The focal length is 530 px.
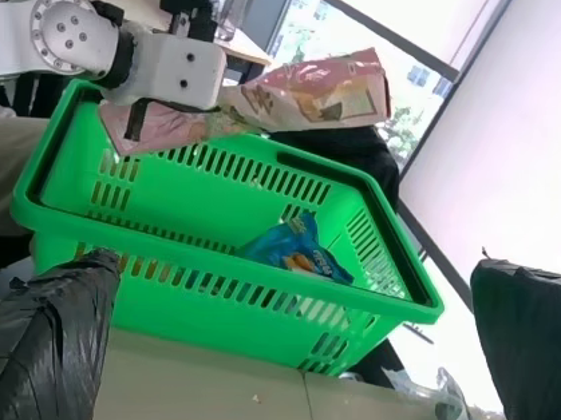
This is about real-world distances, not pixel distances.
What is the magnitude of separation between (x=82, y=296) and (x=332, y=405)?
1.480 ft

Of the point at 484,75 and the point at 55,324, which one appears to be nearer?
the point at 55,324

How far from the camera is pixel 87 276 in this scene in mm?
87

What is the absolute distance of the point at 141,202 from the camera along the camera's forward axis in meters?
0.69

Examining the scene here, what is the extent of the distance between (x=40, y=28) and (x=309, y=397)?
377 mm

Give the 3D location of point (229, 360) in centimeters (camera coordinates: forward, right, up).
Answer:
(48.1, -4.7, -13.9)

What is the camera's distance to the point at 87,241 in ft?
1.22

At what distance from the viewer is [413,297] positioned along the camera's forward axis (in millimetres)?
526

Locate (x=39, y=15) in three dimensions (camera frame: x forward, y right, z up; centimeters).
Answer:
(32.4, -15.1, 12.2)

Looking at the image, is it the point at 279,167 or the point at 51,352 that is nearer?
the point at 51,352

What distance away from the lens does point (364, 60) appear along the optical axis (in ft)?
1.34

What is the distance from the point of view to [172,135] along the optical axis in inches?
17.01

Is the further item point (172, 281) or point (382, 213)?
point (382, 213)

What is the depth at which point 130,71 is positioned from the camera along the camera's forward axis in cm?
37.9

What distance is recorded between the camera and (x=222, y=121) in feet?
1.41

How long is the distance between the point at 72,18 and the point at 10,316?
0.32 meters

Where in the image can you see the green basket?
[220,249]

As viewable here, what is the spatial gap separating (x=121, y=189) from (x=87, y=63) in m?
0.34
